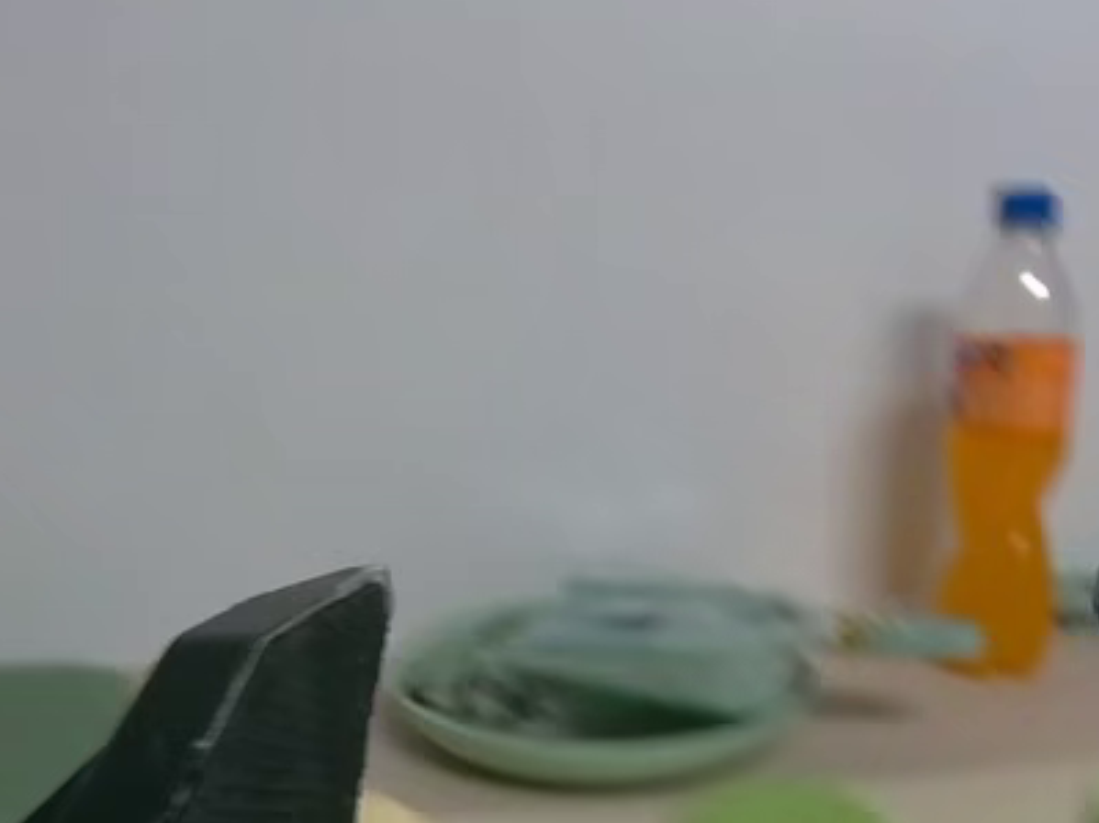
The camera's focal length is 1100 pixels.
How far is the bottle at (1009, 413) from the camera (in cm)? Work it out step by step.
True size ≈ 25.2 cm
Edges: (987, 674), (1029, 188)
Size in pixels = √((1029 - 987)² + (674 - 188)²) = 488 px
Depth = focal length · true size / size in pixels = 1100 · 25.2 / 488 = 56.8 cm
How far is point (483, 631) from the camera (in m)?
0.548
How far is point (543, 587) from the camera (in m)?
0.599
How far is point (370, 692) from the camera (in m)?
0.098
